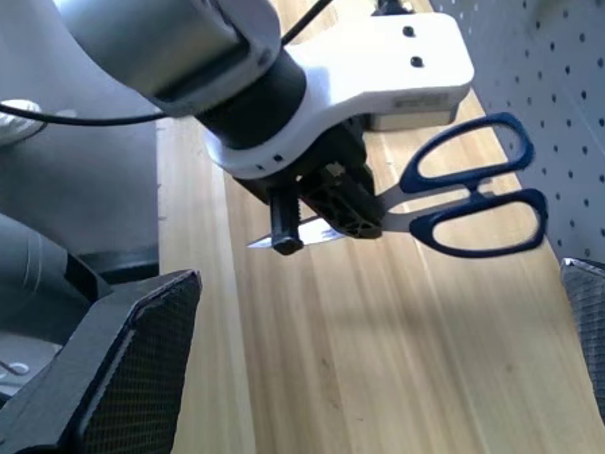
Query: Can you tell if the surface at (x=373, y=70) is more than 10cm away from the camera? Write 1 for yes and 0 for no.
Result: 1
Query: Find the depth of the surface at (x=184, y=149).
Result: Approximately 46.2cm.
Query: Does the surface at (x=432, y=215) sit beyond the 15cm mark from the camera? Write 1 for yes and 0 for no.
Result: 1
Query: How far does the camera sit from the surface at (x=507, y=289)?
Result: About 37.0cm from the camera.
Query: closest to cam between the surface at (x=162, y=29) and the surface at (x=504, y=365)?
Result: It looks like the surface at (x=162, y=29) is nearer.
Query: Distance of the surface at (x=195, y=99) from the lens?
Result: I'd say 20.9cm.
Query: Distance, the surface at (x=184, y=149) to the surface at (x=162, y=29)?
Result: About 28.1cm apart.
